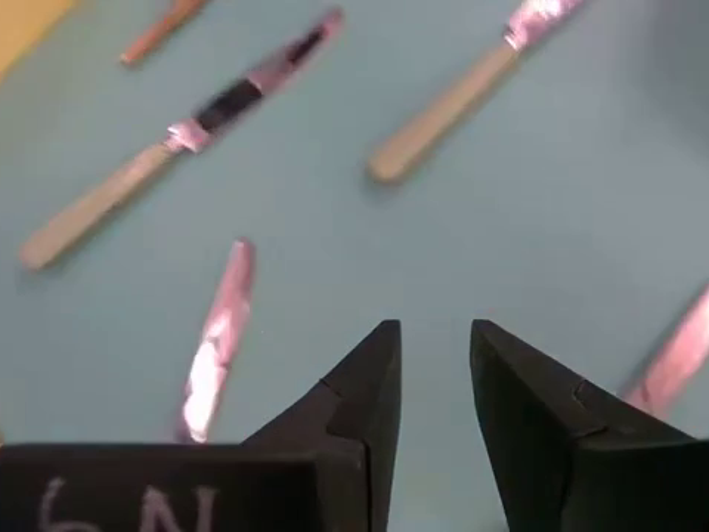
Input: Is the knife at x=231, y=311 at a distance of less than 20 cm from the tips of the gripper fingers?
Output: yes
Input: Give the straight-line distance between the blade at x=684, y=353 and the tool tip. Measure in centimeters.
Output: roughly 15 cm
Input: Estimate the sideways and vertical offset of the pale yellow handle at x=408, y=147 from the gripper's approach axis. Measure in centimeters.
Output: left: 1 cm, up: 3 cm
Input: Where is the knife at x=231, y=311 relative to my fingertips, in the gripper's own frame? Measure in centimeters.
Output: left: 9 cm, down: 5 cm, forward: 12 cm
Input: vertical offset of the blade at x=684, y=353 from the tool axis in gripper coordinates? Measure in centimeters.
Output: down: 5 cm
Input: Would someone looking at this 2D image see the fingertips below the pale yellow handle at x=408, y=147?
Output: yes
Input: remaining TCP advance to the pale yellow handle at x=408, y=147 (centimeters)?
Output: roughly 15 cm
